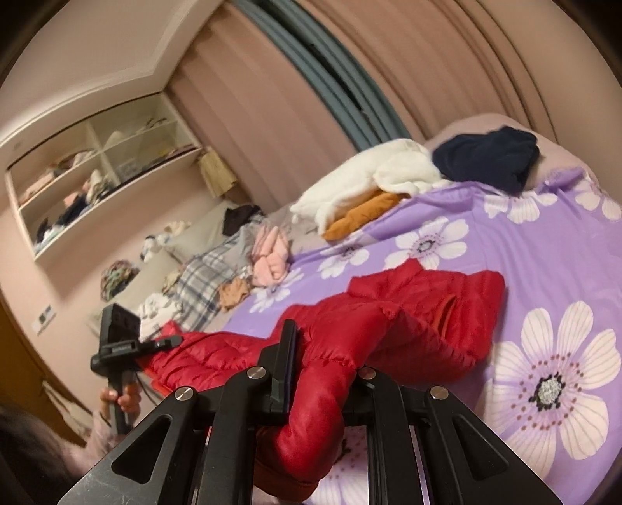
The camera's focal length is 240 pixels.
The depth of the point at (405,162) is 68 centimetres.
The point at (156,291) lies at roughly 123 centimetres from the camera.
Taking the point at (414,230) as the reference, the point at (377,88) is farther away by 43 centimetres.
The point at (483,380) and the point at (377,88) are 147 centimetres apart.
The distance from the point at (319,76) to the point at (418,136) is 70 centimetres.
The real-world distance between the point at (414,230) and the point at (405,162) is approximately 24 centimetres.
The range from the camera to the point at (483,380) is 22 centimetres.
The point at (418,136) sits 114 centimetres from the camera.
